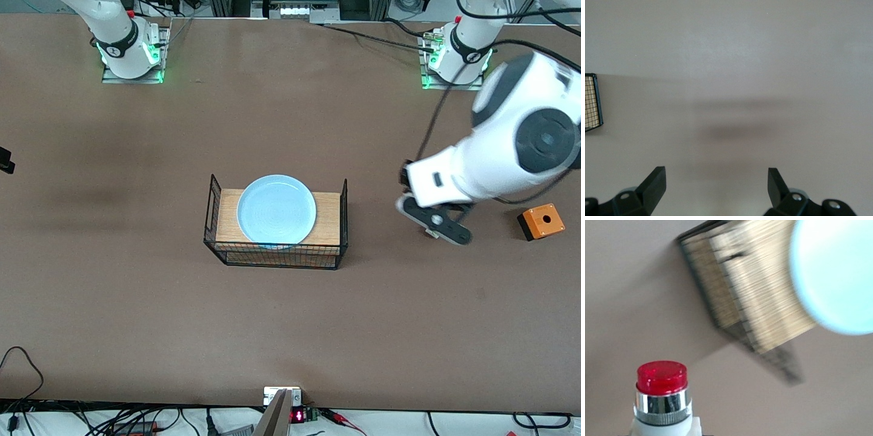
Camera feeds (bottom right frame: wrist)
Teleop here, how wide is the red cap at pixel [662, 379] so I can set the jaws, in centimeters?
2.3 centimeters

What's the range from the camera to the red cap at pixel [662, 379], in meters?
0.136 meters

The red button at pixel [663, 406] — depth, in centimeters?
13.6 centimeters

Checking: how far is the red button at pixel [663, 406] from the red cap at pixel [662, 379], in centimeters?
1.3 centimeters

